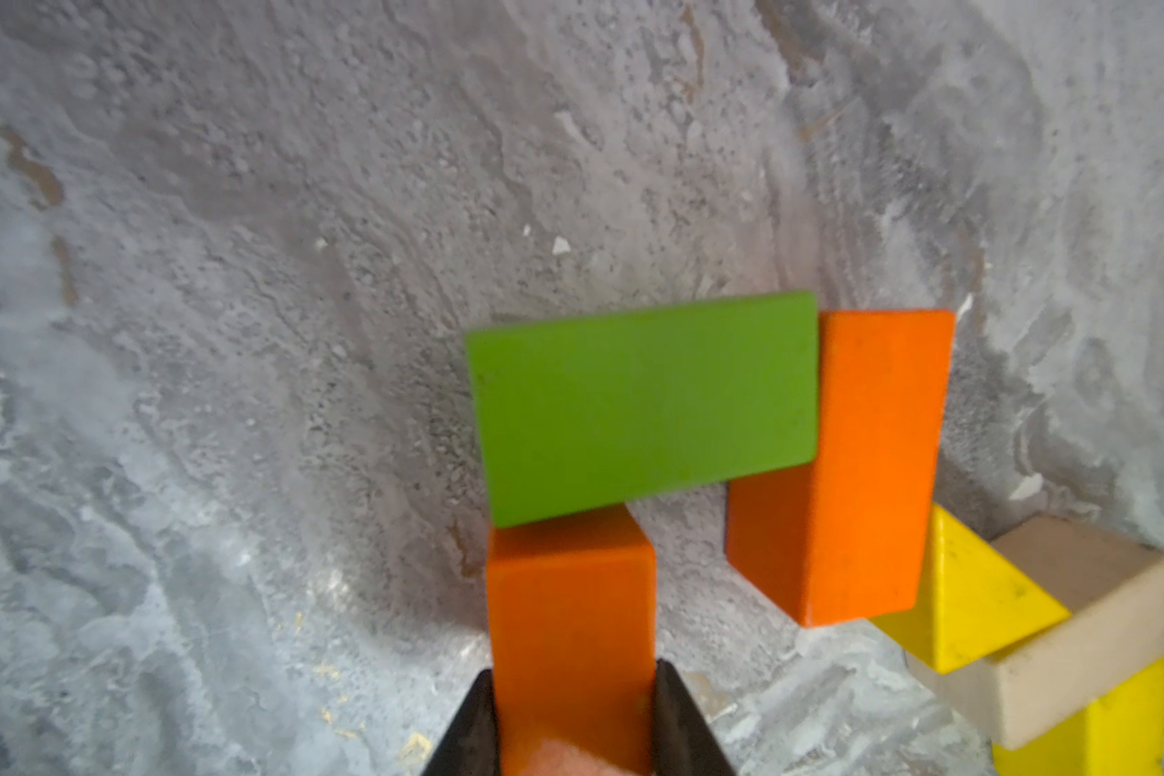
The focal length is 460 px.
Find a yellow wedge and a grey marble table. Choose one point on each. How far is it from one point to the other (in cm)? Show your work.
Yellow wedge: at (963, 592), depth ~ 10.3 cm
Grey marble table: at (214, 356), depth ~ 8.4 cm
Gap in the image plane ~ 16.0 cm
Depth gap = 10.3 - 8.4 = 1.9 cm
Total distance = sqrt(gap in the image plane**2 + depth gap**2) = sqrt(16.0**2 + 1.9**2) = 16.1 cm
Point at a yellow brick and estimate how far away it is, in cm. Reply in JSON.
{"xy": [1091, 749], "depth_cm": 12.7}
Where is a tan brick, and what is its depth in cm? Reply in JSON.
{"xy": [1074, 626], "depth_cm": 11.3}
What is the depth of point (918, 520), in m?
0.095
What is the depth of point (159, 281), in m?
0.080
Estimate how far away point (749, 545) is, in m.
0.107
